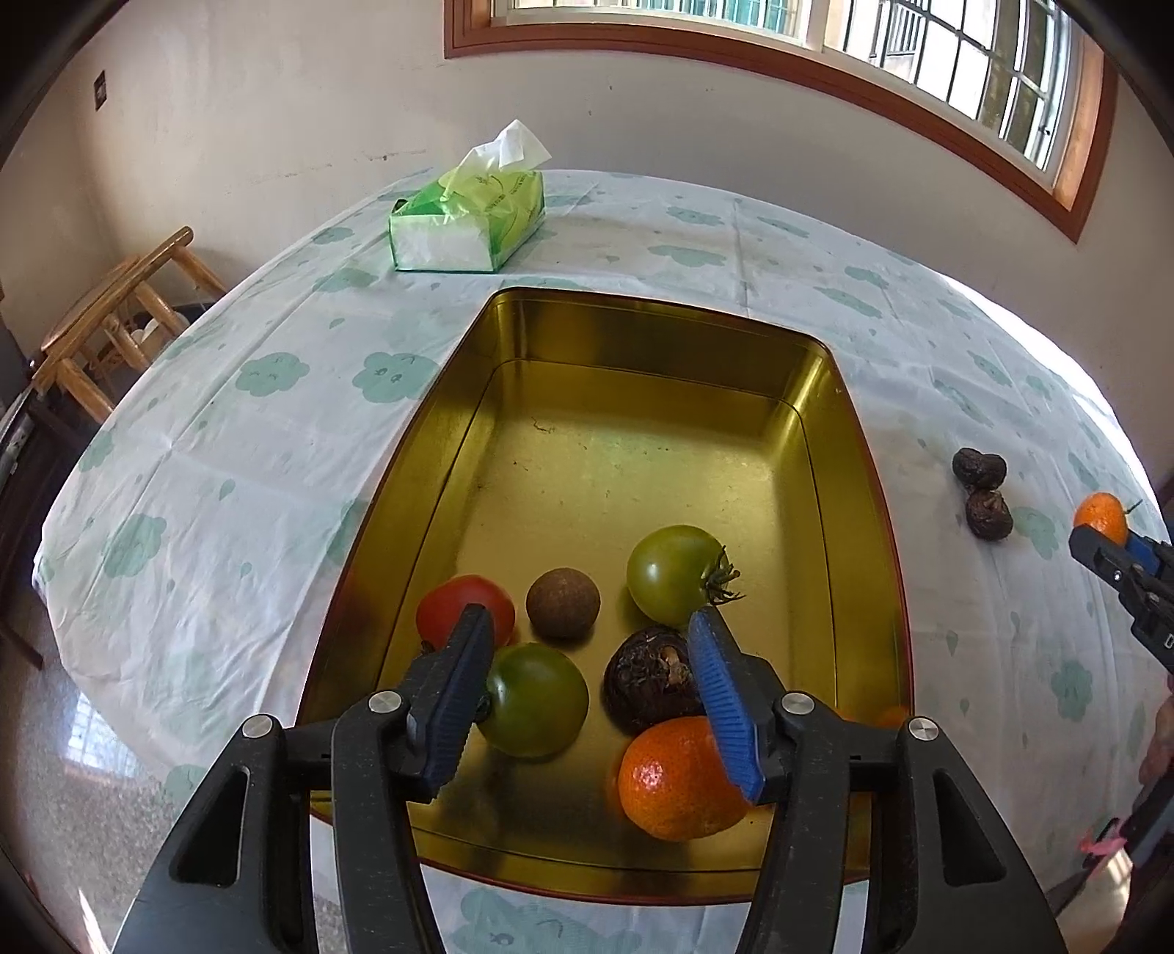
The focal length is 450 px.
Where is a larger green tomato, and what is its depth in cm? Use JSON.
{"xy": [677, 574], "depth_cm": 14.4}
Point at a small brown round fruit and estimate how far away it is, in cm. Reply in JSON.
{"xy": [563, 604], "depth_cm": 14.7}
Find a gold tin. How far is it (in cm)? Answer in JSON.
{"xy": [661, 353], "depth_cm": 22.9}
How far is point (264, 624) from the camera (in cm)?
15.0
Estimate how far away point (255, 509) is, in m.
0.18
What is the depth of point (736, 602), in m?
0.17
